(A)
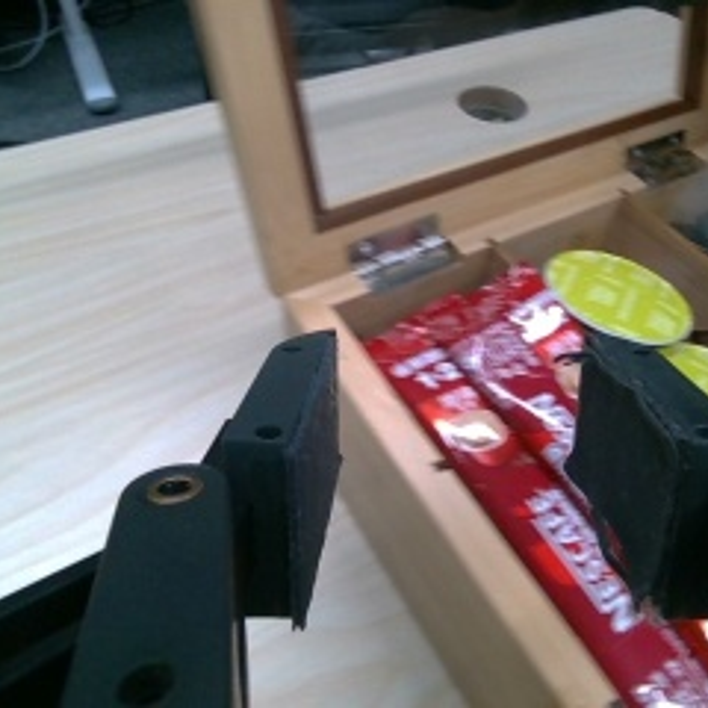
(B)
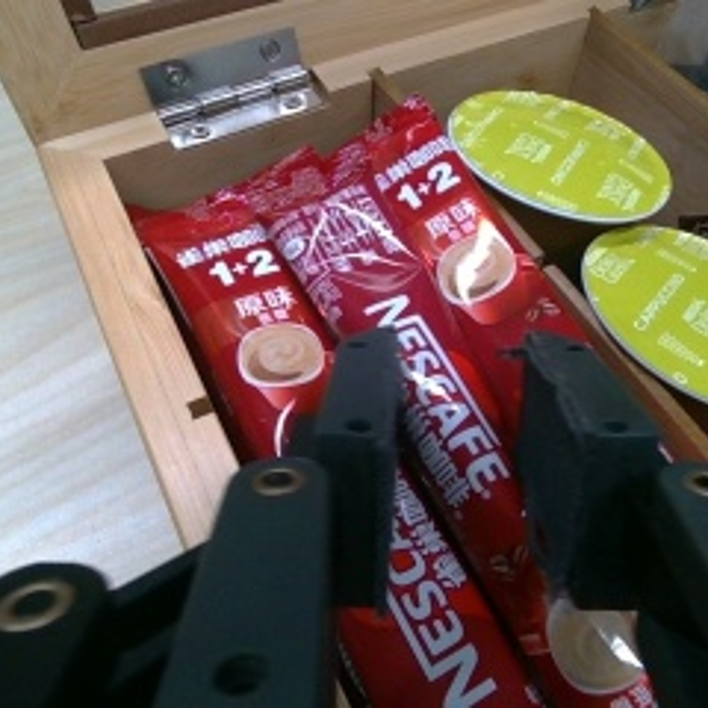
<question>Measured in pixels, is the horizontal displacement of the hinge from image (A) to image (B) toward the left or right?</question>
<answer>Left</answer>
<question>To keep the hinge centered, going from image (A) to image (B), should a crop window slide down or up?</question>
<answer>Up</answer>
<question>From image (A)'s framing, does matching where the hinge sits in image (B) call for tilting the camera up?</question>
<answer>No</answer>
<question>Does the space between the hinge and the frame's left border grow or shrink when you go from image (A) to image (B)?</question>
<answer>Shrink</answer>
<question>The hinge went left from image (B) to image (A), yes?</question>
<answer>No</answer>
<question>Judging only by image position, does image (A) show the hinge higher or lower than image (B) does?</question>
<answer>Lower</answer>
